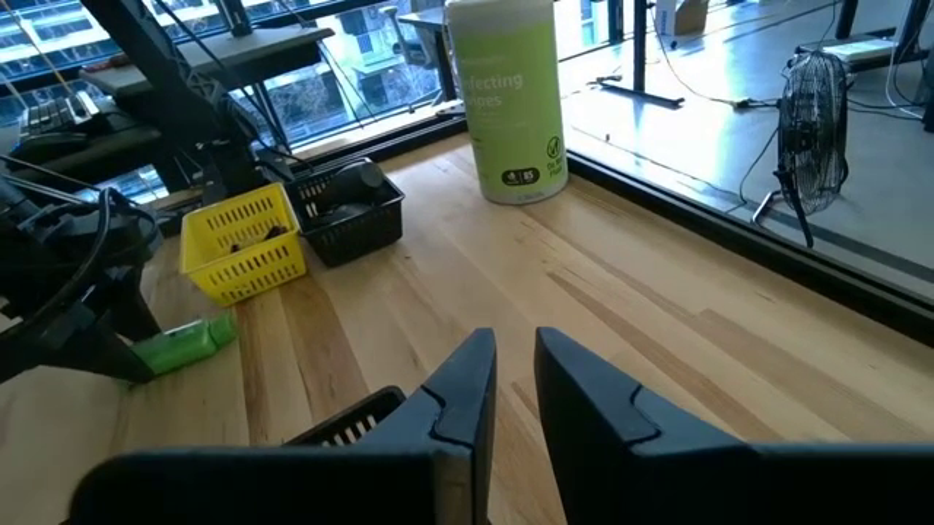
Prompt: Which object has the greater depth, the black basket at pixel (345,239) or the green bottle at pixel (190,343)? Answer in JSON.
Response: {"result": "black basket"}

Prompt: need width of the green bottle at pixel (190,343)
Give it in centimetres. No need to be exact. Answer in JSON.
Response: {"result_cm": 3}

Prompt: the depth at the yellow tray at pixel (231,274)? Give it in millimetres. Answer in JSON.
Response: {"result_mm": 452}

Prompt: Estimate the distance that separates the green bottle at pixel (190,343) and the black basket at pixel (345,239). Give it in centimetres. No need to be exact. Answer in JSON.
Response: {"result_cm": 17}

